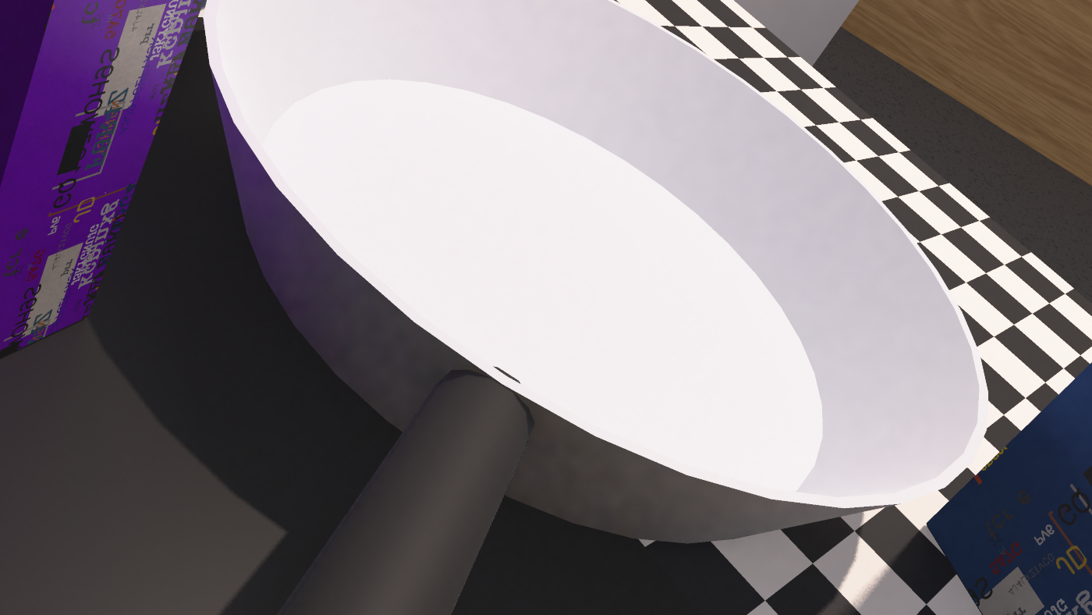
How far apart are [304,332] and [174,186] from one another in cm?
5.6

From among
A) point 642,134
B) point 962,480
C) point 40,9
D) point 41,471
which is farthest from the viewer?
point 642,134

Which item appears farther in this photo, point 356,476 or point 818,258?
point 818,258

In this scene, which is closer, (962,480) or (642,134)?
(962,480)

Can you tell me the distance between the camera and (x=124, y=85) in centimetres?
20.7

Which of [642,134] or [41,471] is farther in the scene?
[642,134]

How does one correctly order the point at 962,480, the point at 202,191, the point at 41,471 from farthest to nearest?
the point at 962,480
the point at 202,191
the point at 41,471

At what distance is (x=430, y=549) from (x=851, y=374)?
0.229 m

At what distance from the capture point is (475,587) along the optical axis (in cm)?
24.9

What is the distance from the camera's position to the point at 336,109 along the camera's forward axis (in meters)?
0.359

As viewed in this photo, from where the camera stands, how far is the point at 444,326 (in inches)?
11.99

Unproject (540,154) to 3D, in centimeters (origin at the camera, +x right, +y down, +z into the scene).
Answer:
(-0.2, -5.2, 40.3)

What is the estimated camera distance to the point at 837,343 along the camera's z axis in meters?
0.385

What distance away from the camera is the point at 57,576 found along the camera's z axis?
0.205 metres

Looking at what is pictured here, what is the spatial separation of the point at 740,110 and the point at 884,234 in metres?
0.071

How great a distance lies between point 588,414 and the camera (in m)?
0.307

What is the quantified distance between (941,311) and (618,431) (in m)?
0.126

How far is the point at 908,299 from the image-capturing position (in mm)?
380

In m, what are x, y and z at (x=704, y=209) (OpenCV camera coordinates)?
(0.057, -0.035, 0.427)

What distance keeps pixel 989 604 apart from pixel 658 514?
5.03 inches

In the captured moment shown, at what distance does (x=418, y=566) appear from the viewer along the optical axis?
169 millimetres

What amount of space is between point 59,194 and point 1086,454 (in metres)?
0.261

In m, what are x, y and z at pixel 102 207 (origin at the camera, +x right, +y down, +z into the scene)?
(-0.085, -0.019, 0.228)
